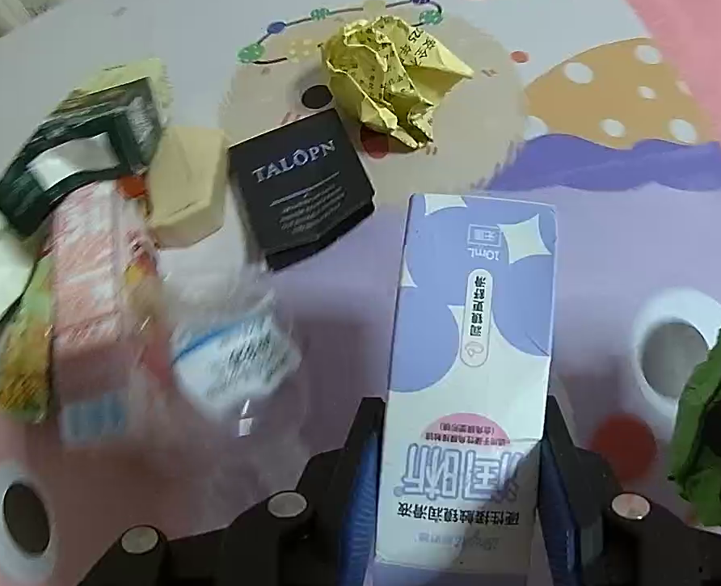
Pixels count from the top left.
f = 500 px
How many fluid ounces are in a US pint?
16 fluid ounces

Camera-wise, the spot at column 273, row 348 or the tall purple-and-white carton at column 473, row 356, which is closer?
The tall purple-and-white carton at column 473, row 356 is nearer.

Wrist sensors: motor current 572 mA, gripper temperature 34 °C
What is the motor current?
The motor current is 572 mA.

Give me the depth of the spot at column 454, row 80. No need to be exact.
It's roughly 229 mm from the lens.

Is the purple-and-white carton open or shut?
The carton looks shut.

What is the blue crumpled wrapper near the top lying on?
It's yellow, on a patterned surface.

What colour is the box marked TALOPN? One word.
Black

